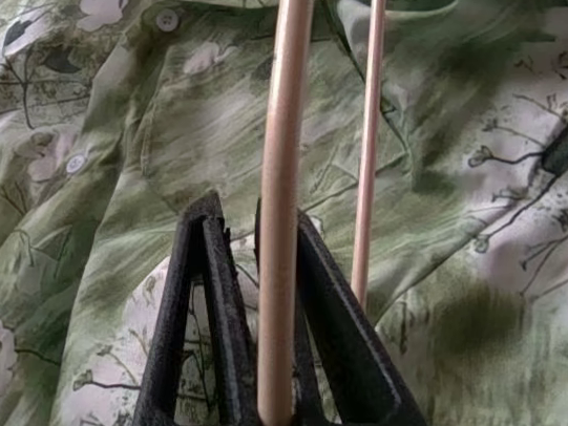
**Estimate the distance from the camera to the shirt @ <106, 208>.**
Approx. 346 millimetres.

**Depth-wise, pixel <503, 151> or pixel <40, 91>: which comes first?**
Pixel <503, 151>.

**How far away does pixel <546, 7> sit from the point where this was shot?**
Approx. 269 millimetres.

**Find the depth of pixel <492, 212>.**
Approx. 281 millimetres.

